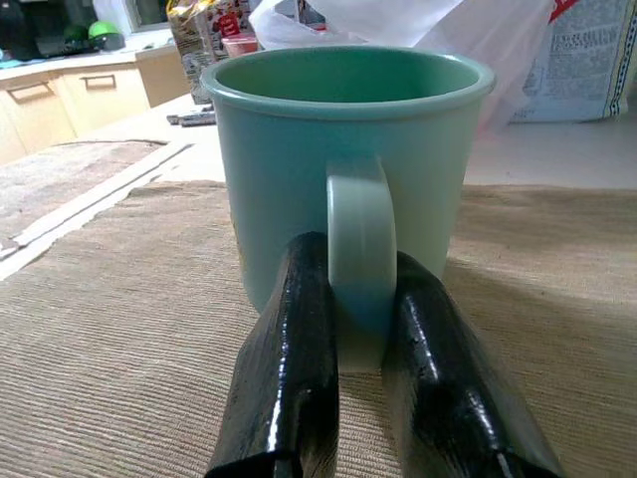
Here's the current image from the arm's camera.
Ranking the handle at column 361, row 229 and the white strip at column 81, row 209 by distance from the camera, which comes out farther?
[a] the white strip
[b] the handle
a
